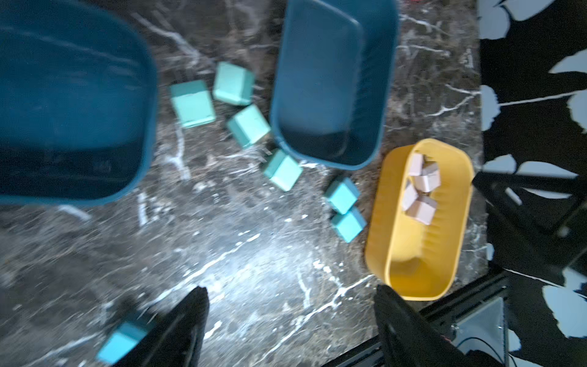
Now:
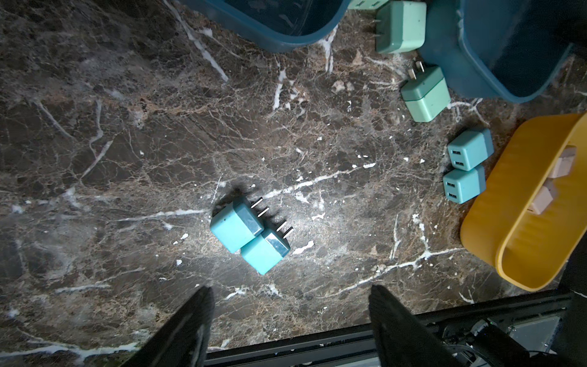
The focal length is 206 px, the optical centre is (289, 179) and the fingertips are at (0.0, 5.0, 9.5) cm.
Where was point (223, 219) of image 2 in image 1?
[109, 340]
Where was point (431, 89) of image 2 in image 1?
[277, 168]
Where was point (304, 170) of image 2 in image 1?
[190, 264]
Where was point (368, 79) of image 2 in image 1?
[226, 171]
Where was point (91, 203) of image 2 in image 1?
out of view
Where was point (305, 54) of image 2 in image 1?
[159, 173]
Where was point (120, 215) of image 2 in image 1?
out of view
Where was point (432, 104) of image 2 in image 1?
[285, 177]
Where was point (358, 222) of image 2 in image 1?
[260, 288]
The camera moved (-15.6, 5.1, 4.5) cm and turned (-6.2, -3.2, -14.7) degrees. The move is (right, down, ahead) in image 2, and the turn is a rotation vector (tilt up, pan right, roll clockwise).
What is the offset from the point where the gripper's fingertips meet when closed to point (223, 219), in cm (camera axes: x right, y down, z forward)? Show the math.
In image 1: (109, 340)
Lens distortion: small
Corrected for the turn = (109, 340) rotated by (6.2, 3.2, 14.7) degrees = (110, 258)
Disparity in x = 110 - 223 = -113 px
Pixels from centre = 110 - 289 = -179 px
Depth = (focal length × move right - pixels from centre × move ahead) / disparity = (206 × (-15.6) - (-179) × 4.5) / (-113) = (-3213.6 - (-805.5)) / (-113) = -2408.1 / (-113) = 21.3 cm
Right of the camera ≈ -6.8 cm
Down from the camera ≈ 3.8 cm
From the fingertips = (right, down, depth) - fingertips = (-6.8, 3.8, 21.3) - (0.0, 5.0, 9.5) = (-6.8, -1.2, 11.8) cm
Would closing now pinch that exact spot? no
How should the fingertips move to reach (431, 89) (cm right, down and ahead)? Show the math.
In image 1: (277, 168)
Lens distortion: small
Corrected for the turn = (277, 168) rotated by (6.2, 3.2, 14.7) degrees = (294, 144)
Disparity in x = 294 - 431 = -137 px
Pixels from centre = 294 - 289 = 5 px
Depth = (focal length × move right - pixels from centre × move ahead) / disparity = (206 × (-15.6) - 5 × 4.5) / (-137) = (-3213.6 - 22.5) / (-137) = -3236.1 / (-137) = 23.6 cm
Right of the camera ≈ 16.3 cm
Down from the camera ≈ -9.7 cm
From the fingertips = (right, down, depth) - fingertips = (16.3, -9.7, 23.6) - (0.0, 5.0, 9.5) = (16.3, -14.7, 14.1) cm
Would closing now pinch that exact spot? no
